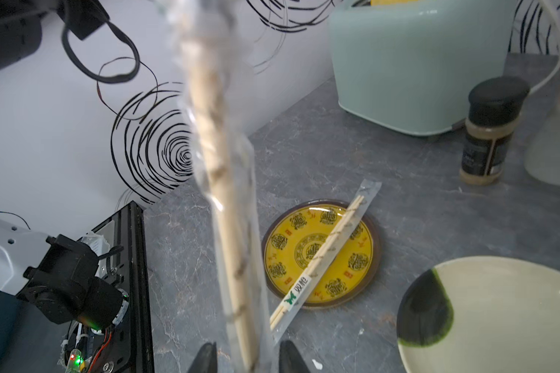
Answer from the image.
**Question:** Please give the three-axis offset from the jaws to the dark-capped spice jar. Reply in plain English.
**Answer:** 23.6 cm to the right, 4.4 cm up and 19.1 cm forward to reach the dark-capped spice jar.

